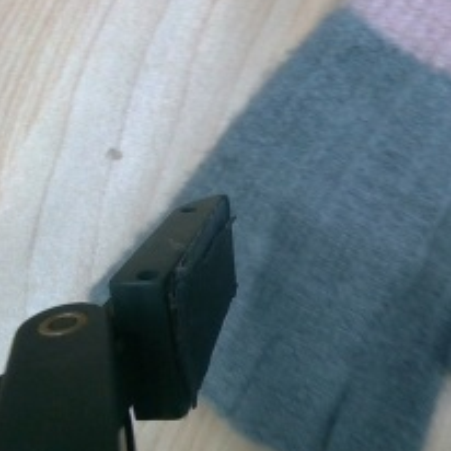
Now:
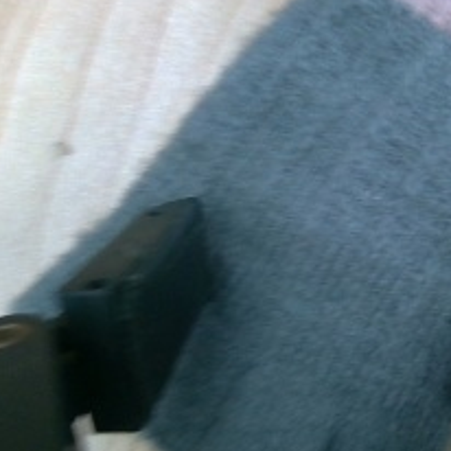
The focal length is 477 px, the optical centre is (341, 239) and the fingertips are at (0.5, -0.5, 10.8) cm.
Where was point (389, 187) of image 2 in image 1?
[386, 188]
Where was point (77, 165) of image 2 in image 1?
[126, 168]
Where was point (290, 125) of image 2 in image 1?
[306, 142]
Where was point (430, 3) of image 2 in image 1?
[414, 43]
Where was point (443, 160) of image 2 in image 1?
[428, 166]
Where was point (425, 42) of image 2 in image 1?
[412, 74]
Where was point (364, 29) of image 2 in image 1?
[363, 64]
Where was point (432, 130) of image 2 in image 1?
[419, 142]
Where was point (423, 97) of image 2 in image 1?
[411, 117]
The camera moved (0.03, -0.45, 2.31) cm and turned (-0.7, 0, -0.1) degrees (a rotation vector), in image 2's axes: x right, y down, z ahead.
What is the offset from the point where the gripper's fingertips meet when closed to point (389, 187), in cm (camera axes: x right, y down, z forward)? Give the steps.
In image 1: (386, 188)
Lens distortion: small
With the camera's turn undone = (386, 188) rotated by (0.7, 0, 0.1) degrees = (386, 182)
Parallax in y = 182 − 187 = -5 px, too small to triangulate
Depth ≈ 10.4 cm
Right of the camera = (x − centre x) × depth / focal length = (389 − 341) × 10.4 / 477 = 1.0 cm
Down from the camera = (y − centre y) × depth / focal length = (187 − 239) × 10.4 / 477 = -1.1 cm
Offset = (right, down, depth) − fingertips = (1.0, -1.1, 10.4) − (0.5, -0.5, 10.8) = (0.5, -0.6, -0.4) cm
Between the fingers? yes
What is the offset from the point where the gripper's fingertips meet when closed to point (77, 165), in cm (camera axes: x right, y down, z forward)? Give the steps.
In image 1: (126, 168)
Lens distortion: small
With the camera's turn undone = (126, 168) rotated by (0.7, 0, 0.1) degrees = (126, 162)
Parallax in x = 126 − 77 = 49 px
Pixels from centre = 126 − 341 = -215 px
Depth = (focal length × move right − pixels from centre × move ahead) / parallax = (477 × 0.03 − (-215) × 2.31) / 49 = (14.31 − (-496.65)) / 49 = 510.96 / 49 = 10.4 cm
Right of the camera = (x − centre x) × depth / focal length = (77 − 341) × 10.4 / 477 = -5.8 cm
Down from the camera = (y − centre y) × depth / focal length = (165 − 239) × 10.4 / 477 = -1.6 cm
Offset = (right, down, depth) − fingertips = (-5.8, -1.6, 10.4) − (0.5, -0.5, 10.8) = (-6.3, -1.1, -0.4) cm
Between the fingers? no
